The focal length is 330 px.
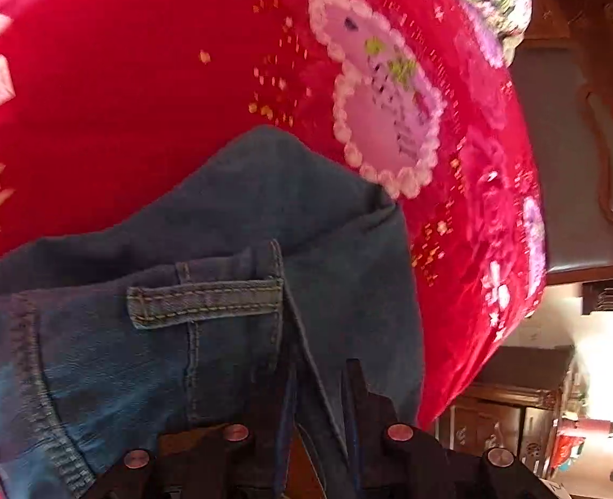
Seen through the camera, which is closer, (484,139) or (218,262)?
(218,262)

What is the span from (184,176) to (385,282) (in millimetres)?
145

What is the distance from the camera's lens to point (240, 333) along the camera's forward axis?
0.400ft

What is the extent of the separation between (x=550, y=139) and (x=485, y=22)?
383 mm

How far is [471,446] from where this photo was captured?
987 mm

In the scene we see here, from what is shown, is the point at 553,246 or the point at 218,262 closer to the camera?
the point at 218,262

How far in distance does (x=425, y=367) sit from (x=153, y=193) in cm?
28.5

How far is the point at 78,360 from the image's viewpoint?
3.39 inches

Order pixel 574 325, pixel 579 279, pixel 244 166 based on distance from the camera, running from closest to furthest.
1. pixel 244 166
2. pixel 579 279
3. pixel 574 325

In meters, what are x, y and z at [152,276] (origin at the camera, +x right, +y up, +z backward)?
(-0.056, -0.009, -0.110)

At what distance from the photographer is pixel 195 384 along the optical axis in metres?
0.11

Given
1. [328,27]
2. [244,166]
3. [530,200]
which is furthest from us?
[530,200]

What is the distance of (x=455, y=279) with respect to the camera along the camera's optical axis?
0.35 metres

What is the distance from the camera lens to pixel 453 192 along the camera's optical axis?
14.22 inches

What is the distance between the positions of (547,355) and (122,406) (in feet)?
4.53

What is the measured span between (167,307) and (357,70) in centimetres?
25.8

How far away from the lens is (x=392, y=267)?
0.23 meters

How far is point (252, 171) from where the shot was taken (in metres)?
0.17

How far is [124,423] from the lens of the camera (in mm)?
93

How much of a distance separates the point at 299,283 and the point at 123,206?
100mm

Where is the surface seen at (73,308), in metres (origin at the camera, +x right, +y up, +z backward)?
(-0.080, -0.018, -0.091)

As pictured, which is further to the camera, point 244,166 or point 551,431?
point 551,431

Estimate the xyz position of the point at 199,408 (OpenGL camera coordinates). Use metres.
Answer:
(-0.042, -0.060, -0.111)
